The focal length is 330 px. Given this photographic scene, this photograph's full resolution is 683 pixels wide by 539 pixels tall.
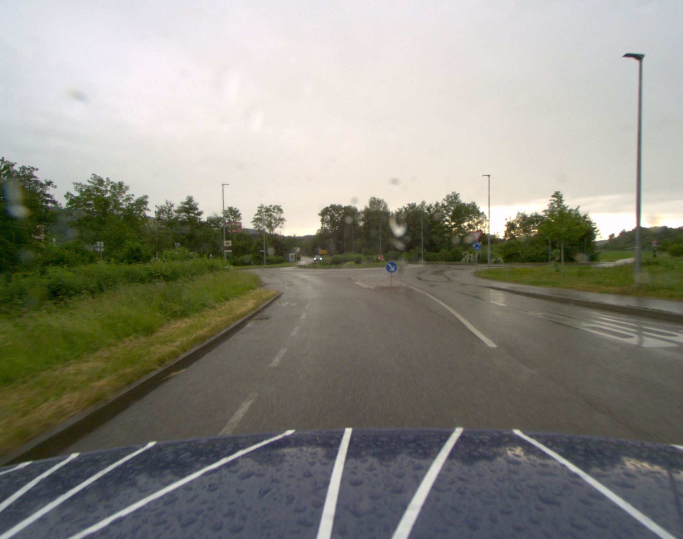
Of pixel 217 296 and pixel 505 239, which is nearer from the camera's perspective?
pixel 217 296

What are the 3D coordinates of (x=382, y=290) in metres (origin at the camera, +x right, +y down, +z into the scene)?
(2.04, 1.01, 15.92)

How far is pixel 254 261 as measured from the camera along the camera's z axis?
68328 mm

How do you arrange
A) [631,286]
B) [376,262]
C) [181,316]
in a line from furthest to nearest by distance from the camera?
1. [376,262]
2. [631,286]
3. [181,316]

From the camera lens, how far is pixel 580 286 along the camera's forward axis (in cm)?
1363

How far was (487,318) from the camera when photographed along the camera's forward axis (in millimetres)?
8397

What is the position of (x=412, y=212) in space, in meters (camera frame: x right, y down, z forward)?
(13.64, -10.85, 62.07)

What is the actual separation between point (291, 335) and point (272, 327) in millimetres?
1189

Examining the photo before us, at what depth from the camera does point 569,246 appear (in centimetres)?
4657

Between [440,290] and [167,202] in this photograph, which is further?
[167,202]

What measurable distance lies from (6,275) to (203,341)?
17.9 metres

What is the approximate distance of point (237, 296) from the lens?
12.7m

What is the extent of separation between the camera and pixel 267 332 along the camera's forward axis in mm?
8021

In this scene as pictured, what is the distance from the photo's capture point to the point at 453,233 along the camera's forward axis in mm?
56586

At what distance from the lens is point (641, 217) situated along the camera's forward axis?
10726mm

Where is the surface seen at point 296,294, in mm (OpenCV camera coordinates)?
(-2227, 1247, 16590)

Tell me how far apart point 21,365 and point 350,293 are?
1209 cm

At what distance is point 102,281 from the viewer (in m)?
8.70

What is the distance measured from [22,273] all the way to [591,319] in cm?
2477

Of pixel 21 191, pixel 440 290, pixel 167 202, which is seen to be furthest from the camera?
pixel 167 202

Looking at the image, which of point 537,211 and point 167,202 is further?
point 167,202

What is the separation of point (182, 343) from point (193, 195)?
77.0 m

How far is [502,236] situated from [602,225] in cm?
1697
